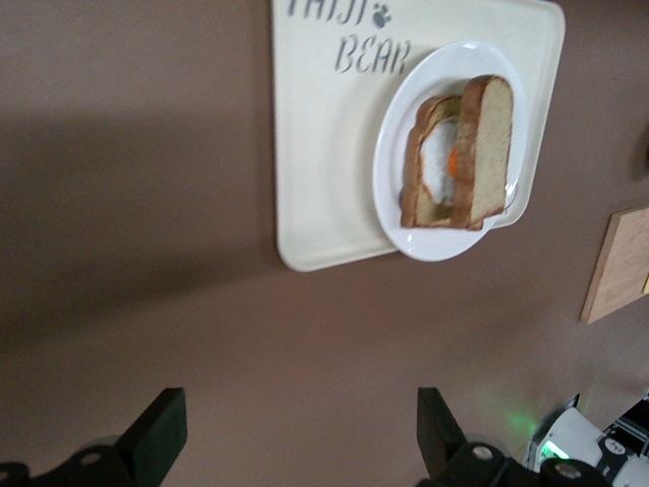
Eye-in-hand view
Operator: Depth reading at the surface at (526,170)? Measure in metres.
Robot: 0.527
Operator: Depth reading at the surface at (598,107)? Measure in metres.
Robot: 0.581
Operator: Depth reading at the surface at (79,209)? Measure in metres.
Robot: 0.273
